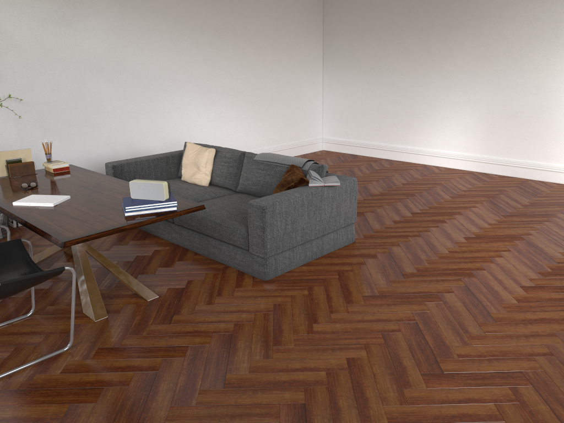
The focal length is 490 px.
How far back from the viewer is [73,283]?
9.80ft

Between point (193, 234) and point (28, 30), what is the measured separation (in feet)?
10.5

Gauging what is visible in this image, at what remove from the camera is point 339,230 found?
4.60 meters

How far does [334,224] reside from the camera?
451cm

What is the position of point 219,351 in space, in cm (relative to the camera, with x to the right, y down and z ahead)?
(-39, 81, 304)

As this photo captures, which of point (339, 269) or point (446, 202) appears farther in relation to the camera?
point (446, 202)

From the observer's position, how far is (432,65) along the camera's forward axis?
25.2ft

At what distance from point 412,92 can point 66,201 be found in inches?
242

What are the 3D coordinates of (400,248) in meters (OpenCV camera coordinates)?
(1.12, 0.25, 4.61)

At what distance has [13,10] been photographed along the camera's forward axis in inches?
212

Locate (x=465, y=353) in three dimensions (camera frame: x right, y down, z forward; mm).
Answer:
(1115, 799, 2964)

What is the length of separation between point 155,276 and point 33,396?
157cm

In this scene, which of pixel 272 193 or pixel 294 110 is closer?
pixel 272 193

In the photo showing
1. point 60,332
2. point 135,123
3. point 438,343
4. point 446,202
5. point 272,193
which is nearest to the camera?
point 438,343

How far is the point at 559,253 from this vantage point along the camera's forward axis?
14.5 ft

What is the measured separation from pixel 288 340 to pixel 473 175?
5.30 meters

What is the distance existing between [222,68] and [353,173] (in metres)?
2.60

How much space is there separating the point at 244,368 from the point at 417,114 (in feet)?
20.8

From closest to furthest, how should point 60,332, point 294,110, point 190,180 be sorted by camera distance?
point 60,332 → point 190,180 → point 294,110

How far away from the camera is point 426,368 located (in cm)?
283

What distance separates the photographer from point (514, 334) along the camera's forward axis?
3.16 meters

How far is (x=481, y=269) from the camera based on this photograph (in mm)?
4125

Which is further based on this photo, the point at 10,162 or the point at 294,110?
the point at 294,110
